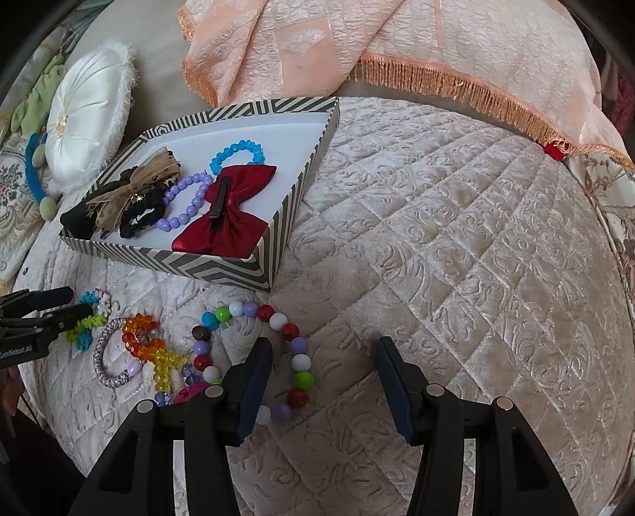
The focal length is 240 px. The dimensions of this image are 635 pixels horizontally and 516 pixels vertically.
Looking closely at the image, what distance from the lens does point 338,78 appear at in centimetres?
27.0

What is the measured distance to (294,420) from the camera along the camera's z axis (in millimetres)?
106

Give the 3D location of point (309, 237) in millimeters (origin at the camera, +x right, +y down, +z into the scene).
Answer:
(-7, -30, 165)

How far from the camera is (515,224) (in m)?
0.15

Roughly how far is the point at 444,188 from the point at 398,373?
0.17 m

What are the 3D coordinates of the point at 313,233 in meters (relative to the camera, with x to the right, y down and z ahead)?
(-0.004, -0.033, 0.166)

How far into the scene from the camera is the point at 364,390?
0.11 meters

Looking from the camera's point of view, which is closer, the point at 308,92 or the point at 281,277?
the point at 281,277

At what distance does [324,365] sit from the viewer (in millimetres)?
120

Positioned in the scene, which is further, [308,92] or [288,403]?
[308,92]

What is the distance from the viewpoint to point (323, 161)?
21.0 cm

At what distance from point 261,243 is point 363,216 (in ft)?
0.28

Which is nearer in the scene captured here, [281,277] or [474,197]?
[281,277]

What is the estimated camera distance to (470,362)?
4.34 inches

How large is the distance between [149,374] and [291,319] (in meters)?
0.10

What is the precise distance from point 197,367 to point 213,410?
61 mm

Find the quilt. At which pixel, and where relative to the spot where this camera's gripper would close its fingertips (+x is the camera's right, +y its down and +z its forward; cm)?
(457, 278), offset (8.6, -3.9, 0.9)

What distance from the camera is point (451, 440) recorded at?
50 mm
